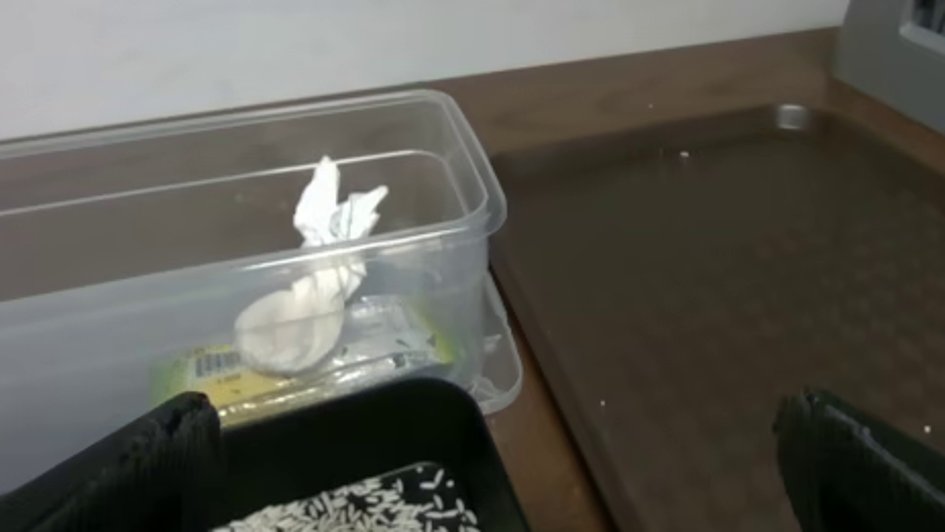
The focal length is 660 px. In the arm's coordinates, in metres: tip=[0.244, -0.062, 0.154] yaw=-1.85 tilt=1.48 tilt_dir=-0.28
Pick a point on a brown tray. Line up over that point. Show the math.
Brown tray: pixel (742, 259)
Spot straight below the gripper: below the picture
Offset right in the picture ~ 0.136 m
Offset up in the picture ~ 0.236 m
Picture right, in the arm's axes = (cos(yaw), sin(yaw)) = (cos(-1.85), sin(-1.85)) = (-0.276, -0.961)
Picture up, in the arm's axes = (-sin(yaw), cos(yaw)) = (0.961, -0.276)
Move = offset right * picture right + offset up * picture up = 0.136 * (-0.276, -0.961) + 0.236 * (0.961, -0.276) = (0.189, -0.196) m
New position = tip + move = (0.244, -0.062) + (0.189, -0.196) = (0.433, -0.258) m
Length of the move = sqrt(0.189**2 + (-0.196)**2) = 0.272 m
Already lined up (within 0.02 m)? 0.272 >= 0.02, so no
